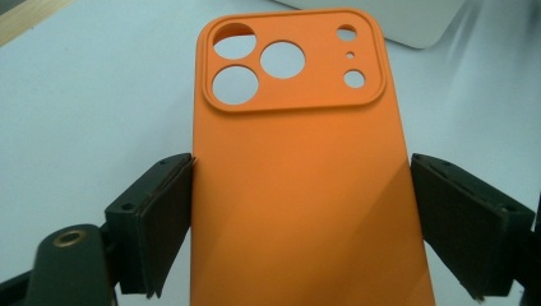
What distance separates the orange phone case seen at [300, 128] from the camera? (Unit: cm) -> 8.9
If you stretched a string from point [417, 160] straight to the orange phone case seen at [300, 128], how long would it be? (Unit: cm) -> 3.7
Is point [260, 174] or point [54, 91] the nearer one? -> point [260, 174]
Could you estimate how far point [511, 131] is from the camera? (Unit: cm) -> 22.6
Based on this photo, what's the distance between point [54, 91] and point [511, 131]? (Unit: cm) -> 41.0
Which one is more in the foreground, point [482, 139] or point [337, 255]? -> point [337, 255]
